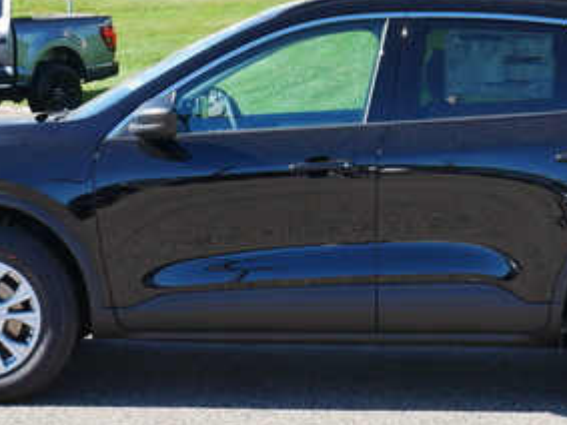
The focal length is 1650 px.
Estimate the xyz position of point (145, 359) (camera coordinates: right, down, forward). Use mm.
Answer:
(-663, 707, 7957)

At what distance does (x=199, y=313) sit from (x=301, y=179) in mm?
699

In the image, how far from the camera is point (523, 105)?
22.4 feet

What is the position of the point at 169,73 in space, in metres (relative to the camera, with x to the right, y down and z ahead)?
(-0.48, -0.59, 6.97)

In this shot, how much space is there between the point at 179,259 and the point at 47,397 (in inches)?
34.2

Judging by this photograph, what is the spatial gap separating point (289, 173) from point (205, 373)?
130 centimetres

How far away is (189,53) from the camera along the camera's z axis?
7.10 meters

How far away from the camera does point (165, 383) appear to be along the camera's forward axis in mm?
7399

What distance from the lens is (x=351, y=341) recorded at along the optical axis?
685 centimetres

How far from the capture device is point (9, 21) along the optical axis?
21.9 metres

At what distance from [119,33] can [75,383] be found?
76.7 ft

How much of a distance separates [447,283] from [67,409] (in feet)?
5.45

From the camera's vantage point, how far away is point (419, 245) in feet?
22.1

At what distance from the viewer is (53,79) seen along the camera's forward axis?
73.4ft

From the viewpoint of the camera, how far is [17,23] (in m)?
22.1

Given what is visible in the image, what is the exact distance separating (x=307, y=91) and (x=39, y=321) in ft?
4.88

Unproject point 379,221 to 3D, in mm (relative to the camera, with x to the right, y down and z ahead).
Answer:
(394, 37, 6729)

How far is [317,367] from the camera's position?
7755 mm
